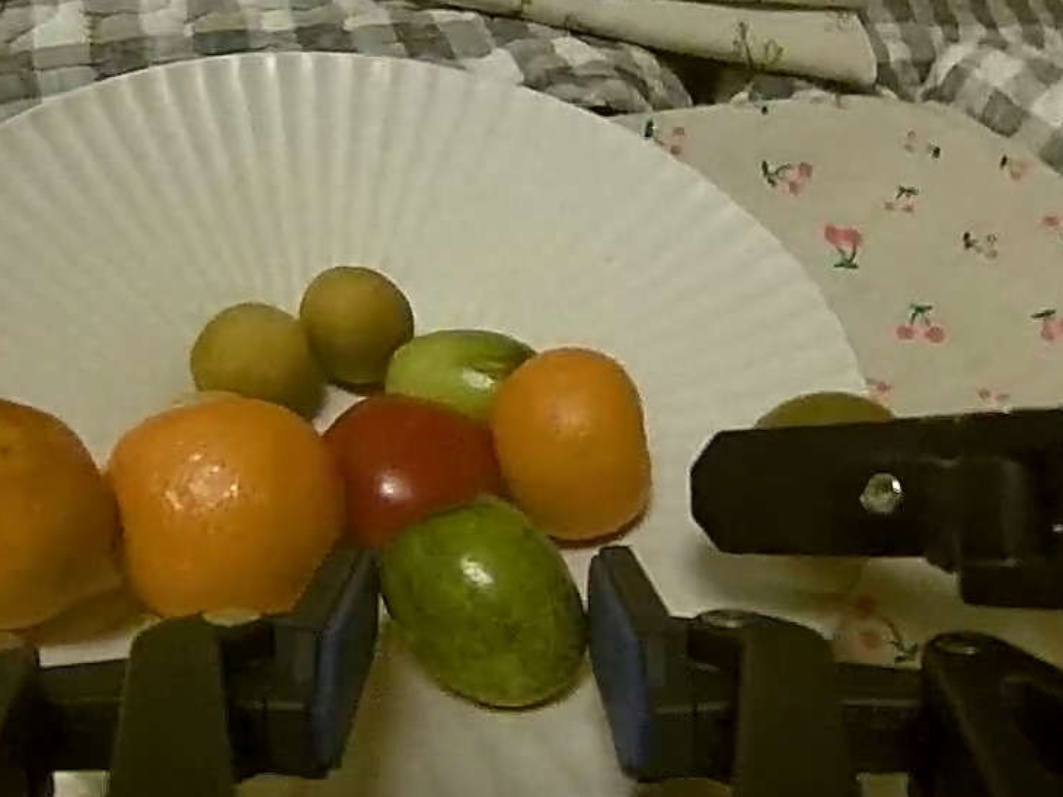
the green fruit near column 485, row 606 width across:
2.6 cm
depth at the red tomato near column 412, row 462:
19.5 cm
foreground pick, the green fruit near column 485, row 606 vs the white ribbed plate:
The green fruit
